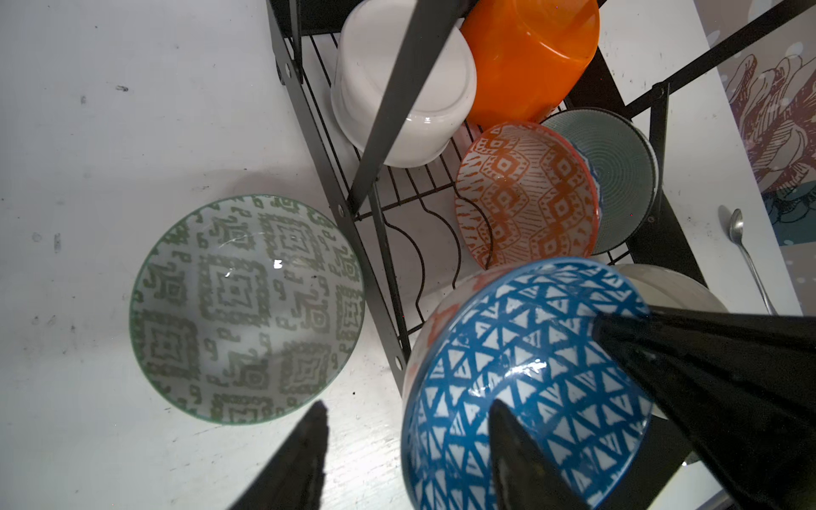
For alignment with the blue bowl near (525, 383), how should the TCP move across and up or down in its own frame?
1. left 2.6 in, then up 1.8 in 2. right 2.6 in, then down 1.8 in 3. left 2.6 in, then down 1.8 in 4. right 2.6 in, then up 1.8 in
2.
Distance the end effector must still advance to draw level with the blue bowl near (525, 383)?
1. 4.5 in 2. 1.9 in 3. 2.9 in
2.
